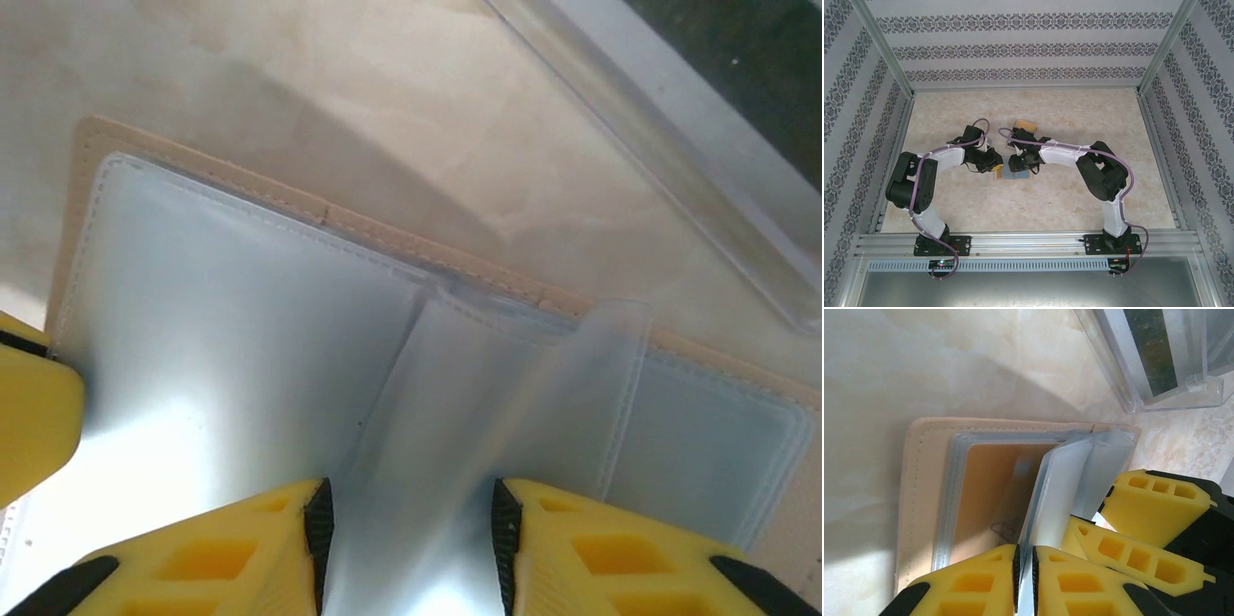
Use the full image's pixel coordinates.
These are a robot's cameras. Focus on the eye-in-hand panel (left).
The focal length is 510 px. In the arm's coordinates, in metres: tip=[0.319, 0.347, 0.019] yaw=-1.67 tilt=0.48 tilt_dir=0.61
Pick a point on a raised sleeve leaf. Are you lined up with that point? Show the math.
Raised sleeve leaf: at (516, 386)
Spot straight below the gripper: (424, 488)
Gap right in the image ≈ 0.017 m
Gap up in the image ≈ 0.022 m
Image right, in the arm's axes = (cos(yaw), sin(yaw)) = (cos(-1.67), sin(-1.67)) = (-0.099, -0.995)
Image up, in the arm's axes = (-sin(yaw), cos(yaw)) = (0.995, -0.099)
Move = gap right × image right + gap up × image up = 0.017 × (-0.099, -0.995) + 0.022 × (0.995, -0.099) = (0.020, -0.019) m
Target = tip + move = (0.319, 0.347) + (0.020, -0.019) = (0.339, 0.328) m
Length of the move = √(0.020² + (-0.019)²) = 0.028 m
Lined up (within 0.02 m)? 0.028 ≥ 0.02, so no
